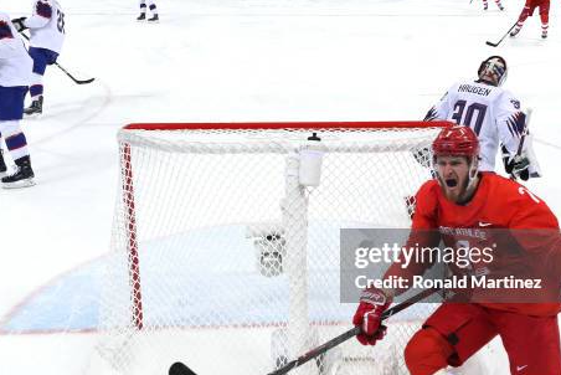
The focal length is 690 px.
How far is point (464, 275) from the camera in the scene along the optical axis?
2253mm

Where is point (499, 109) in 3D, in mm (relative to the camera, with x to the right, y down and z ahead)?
(1084, -384, 3425)

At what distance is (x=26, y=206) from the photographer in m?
4.53

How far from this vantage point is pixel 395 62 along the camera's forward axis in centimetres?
925

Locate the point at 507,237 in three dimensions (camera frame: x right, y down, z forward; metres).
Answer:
(0.70, 0.16, 2.15)

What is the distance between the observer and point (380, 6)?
1548 cm

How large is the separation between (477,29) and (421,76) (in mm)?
4389

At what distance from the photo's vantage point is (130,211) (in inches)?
104

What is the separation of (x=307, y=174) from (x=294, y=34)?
970cm

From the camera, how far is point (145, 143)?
8.00 feet

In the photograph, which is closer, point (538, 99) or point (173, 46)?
point (538, 99)

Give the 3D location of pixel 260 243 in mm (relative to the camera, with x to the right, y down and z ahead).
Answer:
(-78, 214, 2615)

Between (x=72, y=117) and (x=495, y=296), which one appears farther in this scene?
(x=72, y=117)

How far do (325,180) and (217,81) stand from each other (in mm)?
5730

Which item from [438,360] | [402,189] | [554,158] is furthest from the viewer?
[554,158]

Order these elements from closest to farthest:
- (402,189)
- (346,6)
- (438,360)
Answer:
(438,360) < (402,189) < (346,6)

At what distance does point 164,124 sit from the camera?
2.62m

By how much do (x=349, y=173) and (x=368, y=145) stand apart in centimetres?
52

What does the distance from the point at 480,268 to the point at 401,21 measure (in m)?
11.6

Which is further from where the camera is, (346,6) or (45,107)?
(346,6)

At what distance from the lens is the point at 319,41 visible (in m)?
10.9

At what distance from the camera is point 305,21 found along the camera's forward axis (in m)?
13.1

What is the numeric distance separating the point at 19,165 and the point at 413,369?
3.54m
